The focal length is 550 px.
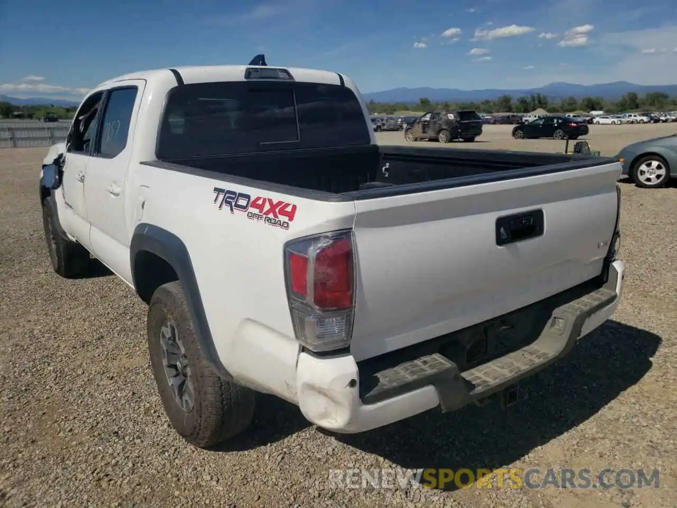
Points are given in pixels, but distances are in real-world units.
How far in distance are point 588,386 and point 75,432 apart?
3268 millimetres

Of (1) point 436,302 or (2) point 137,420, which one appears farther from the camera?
(2) point 137,420

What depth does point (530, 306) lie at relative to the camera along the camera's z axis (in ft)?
9.30

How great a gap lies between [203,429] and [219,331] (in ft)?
2.10

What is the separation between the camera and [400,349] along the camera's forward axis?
239 centimetres

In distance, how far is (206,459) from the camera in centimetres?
298

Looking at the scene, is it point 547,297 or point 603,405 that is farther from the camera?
point 603,405

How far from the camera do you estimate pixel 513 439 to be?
3.11 metres

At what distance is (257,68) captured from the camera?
4.00 m

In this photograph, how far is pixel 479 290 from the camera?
8.23 ft

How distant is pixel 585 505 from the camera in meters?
2.58

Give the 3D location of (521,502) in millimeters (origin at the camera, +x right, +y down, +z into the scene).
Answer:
(873, 1189, 2607)

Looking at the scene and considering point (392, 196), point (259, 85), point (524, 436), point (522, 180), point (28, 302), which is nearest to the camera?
point (392, 196)

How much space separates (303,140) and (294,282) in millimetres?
2350

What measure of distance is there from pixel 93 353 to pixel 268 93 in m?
2.43

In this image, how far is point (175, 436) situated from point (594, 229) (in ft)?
8.67

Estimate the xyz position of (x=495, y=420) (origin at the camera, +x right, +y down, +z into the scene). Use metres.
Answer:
(0.95, 1.01, 3.29)

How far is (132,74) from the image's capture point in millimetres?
3990

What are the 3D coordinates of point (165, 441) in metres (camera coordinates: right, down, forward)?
(-1.00, 1.08, 3.15)

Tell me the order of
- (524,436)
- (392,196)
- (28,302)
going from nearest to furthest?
(392,196) < (524,436) < (28,302)

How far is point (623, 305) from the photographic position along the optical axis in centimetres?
499

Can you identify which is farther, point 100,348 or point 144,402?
point 100,348

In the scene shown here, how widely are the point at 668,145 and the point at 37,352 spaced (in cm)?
1155
